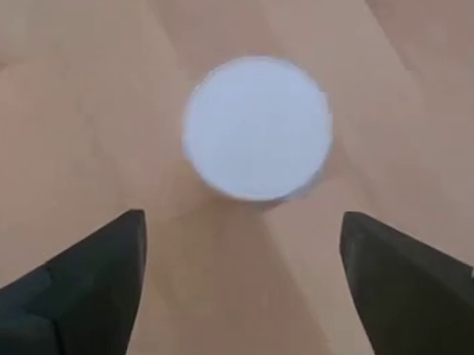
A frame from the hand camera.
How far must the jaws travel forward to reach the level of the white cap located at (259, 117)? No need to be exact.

5 centimetres.

